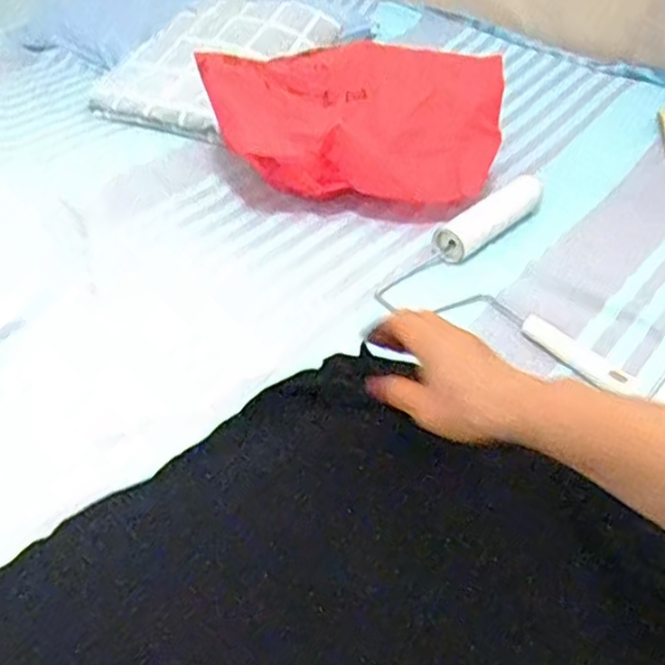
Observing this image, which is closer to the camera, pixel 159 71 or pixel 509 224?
pixel 509 224

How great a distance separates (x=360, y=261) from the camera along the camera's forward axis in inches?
30.43

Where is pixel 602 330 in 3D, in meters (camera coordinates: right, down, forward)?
(0.260, -0.002, 0.681)

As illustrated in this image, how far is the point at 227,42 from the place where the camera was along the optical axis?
107.3cm

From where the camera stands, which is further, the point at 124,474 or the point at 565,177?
the point at 565,177

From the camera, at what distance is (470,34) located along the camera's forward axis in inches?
50.49

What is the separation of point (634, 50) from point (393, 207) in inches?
32.10

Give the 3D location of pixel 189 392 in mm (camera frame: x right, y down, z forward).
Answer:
(-132, 56, 653)

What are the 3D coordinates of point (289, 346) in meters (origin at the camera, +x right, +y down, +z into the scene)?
(-0.043, 0.014, 0.700)

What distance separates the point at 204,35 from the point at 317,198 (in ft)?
1.40

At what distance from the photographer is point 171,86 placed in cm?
102.6

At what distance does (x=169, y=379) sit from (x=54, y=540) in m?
0.20

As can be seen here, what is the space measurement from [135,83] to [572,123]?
78.1cm

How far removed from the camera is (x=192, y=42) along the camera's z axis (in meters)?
1.07

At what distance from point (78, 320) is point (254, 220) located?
9.08 inches

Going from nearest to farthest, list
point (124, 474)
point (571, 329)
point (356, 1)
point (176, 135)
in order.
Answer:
point (124, 474) < point (571, 329) < point (176, 135) < point (356, 1)

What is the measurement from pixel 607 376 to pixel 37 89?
1018 millimetres

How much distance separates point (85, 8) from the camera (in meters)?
1.33

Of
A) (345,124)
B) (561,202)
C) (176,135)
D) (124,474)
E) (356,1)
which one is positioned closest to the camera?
(124,474)

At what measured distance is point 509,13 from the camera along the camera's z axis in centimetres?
150.9

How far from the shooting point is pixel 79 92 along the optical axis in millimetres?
1079

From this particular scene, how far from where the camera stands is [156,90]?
103.0cm

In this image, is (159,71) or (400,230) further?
(159,71)
